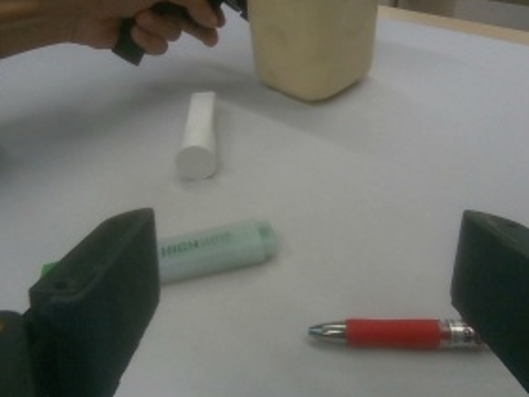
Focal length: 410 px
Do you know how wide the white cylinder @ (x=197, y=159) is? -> 2.0 cm.
